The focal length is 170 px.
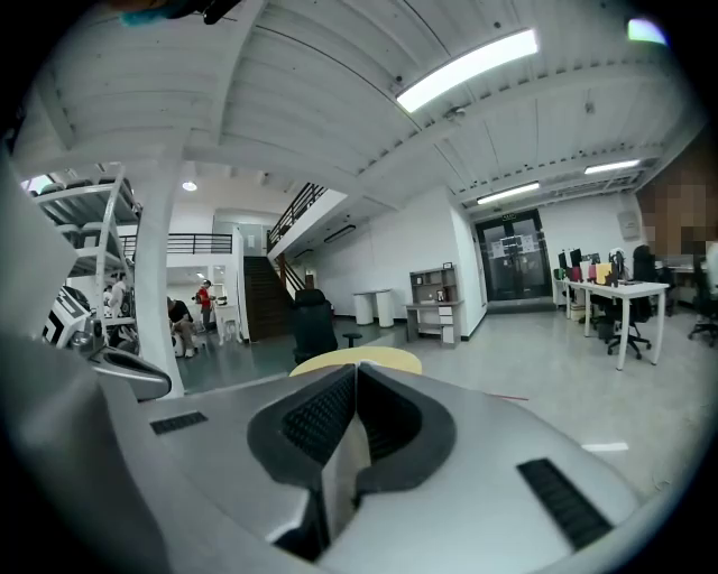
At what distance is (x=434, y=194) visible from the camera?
108.80 inches

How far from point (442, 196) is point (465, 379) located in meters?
2.865

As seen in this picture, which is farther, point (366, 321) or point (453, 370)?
point (366, 321)

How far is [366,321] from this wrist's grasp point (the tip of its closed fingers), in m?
3.727

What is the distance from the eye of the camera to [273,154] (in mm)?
1564

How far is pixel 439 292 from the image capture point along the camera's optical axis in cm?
279.6

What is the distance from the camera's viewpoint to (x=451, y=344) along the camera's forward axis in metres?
2.471

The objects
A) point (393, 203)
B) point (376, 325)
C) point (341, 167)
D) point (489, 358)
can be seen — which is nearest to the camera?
point (489, 358)

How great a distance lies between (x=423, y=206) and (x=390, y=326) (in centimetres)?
241.7

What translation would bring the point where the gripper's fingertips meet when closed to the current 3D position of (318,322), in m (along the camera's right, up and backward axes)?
(-0.421, -0.347, -1.589)

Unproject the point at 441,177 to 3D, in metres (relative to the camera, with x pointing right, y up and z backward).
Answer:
(1.437, 1.863, -2.512)

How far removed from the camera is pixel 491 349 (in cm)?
195.0

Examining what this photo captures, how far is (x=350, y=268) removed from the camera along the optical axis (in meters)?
4.596

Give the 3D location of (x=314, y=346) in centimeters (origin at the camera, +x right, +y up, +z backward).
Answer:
(-44.2, -62.5, -158.0)

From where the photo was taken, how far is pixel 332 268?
5203 millimetres

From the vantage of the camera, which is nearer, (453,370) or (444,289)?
(453,370)

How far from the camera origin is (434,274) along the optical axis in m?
2.911

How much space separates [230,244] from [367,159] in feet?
21.863

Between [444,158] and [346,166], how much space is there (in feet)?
4.877

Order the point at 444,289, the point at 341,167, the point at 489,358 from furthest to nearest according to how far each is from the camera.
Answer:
the point at 444,289
the point at 341,167
the point at 489,358

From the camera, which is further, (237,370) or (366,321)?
(366,321)

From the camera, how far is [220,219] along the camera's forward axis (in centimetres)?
583.7

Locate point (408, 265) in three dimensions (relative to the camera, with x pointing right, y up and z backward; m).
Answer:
(0.985, 0.371, -3.284)

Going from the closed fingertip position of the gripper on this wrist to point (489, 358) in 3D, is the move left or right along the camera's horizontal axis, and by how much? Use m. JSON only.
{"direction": "right", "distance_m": 1.665}

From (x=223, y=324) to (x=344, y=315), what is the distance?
3.184m

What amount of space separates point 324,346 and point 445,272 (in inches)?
90.61

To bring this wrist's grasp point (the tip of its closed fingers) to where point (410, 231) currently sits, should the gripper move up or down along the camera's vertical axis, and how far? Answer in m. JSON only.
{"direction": "up", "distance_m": 1.097}
